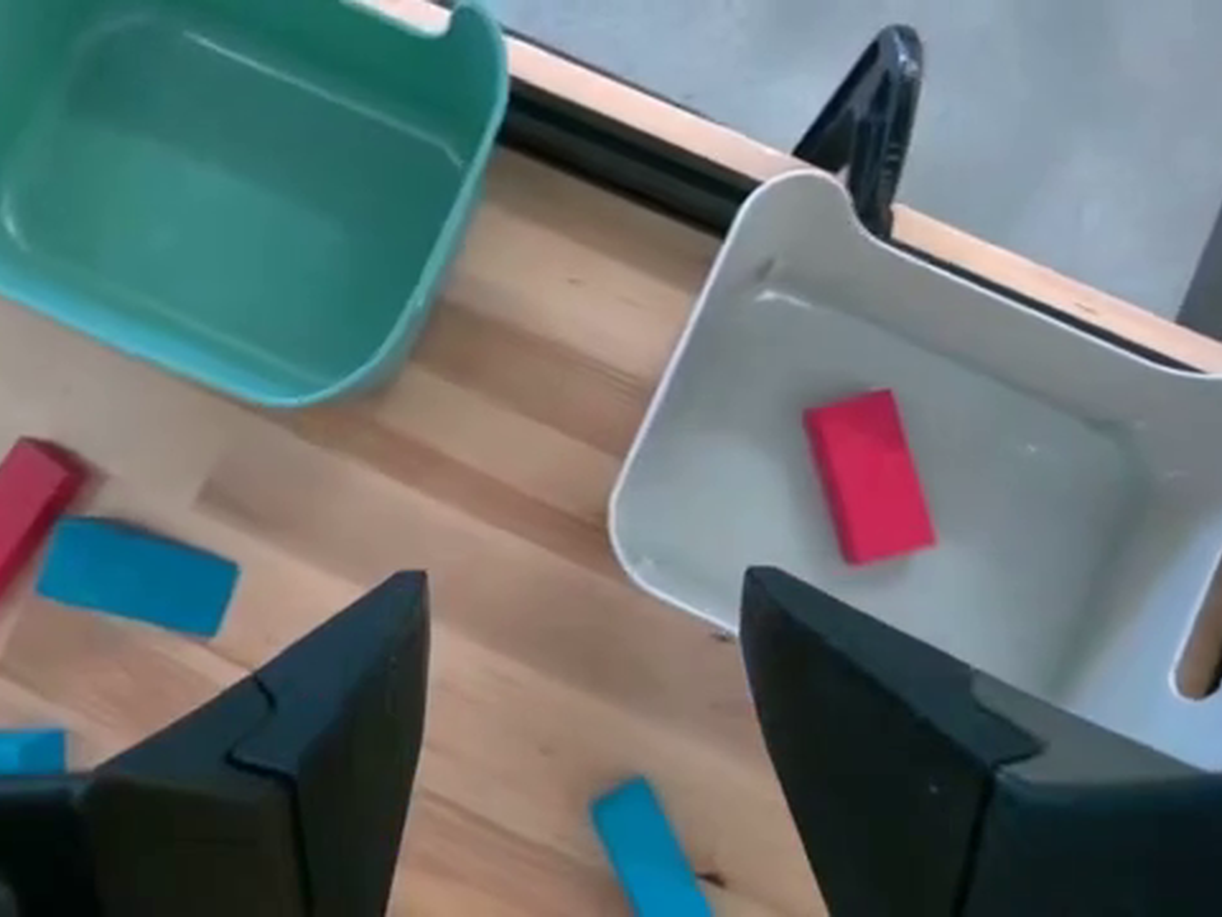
1. If an object at the centre and the white bin seen at x=1103, y=459 were listed from right to left, would the white bin seen at x=1103, y=459 be listed after or before the centre object?
before
2. In a list sorted by increasing x-coordinate, would an object exactly at the image centre come before or after the red block seen at x=854, y=429?
before
3. If you guide a person sharing the camera's view toward the teal bin seen at x=187, y=166 by clock directions, with 12 straight ahead, is it closer to 9 o'clock or 3 o'clock?
9 o'clock
4. Swinging the camera left or right: which one points it more at the red block seen at x=854, y=429?
right
